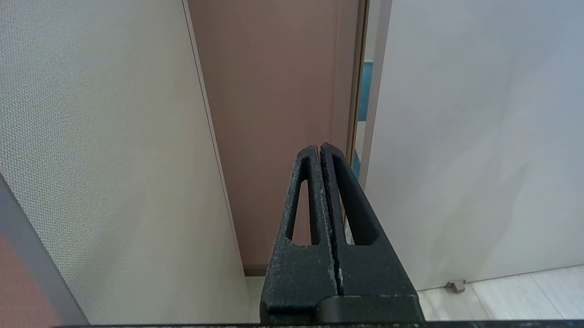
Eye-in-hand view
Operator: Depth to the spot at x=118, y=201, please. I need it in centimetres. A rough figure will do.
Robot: It's roughly 25 centimetres from the lens.
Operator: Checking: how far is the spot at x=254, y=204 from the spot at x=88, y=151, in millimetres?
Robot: The distance is about 616 millimetres.
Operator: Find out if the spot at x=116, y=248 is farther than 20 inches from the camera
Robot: nope
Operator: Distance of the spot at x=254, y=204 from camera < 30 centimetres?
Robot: nope
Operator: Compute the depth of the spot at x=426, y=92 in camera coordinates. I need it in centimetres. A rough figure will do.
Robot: Roughly 50 centimetres from the viewpoint.
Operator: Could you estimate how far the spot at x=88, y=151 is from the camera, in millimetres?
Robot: 214 millimetres from the camera.
